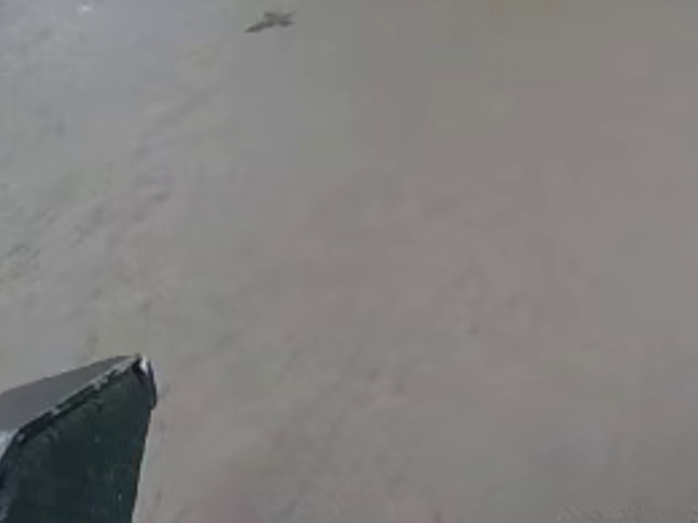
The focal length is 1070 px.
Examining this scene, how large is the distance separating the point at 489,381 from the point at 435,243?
0.028 m

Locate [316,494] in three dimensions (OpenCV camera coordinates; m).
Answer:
(-0.004, 0.028, 0.129)

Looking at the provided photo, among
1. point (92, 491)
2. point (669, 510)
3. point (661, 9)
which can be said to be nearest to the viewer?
point (92, 491)

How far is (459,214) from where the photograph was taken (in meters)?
0.161

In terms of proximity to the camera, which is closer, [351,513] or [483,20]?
[351,513]

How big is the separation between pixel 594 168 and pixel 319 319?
1.91 inches

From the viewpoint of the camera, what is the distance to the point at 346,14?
0.682 ft

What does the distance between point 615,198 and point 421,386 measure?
1.72 inches

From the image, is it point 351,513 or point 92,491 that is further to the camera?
point 351,513

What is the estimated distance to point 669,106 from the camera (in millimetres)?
169

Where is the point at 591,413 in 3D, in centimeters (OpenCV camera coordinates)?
(3.0, 1.9, 12.9)

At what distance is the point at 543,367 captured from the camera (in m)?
0.136

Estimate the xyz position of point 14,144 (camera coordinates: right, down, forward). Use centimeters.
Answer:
(-6.0, -2.1, 19.7)

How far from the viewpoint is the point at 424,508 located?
124 millimetres

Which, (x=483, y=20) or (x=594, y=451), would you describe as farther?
(x=483, y=20)

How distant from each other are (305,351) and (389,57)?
0.070 metres

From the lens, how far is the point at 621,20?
0.188m

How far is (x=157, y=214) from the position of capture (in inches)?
6.89

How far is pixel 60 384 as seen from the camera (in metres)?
0.091

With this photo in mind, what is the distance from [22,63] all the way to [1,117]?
0.018m

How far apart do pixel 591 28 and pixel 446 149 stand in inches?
1.56

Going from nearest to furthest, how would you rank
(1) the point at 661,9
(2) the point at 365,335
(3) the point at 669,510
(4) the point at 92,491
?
1. (4) the point at 92,491
2. (3) the point at 669,510
3. (2) the point at 365,335
4. (1) the point at 661,9

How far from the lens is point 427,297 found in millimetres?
149
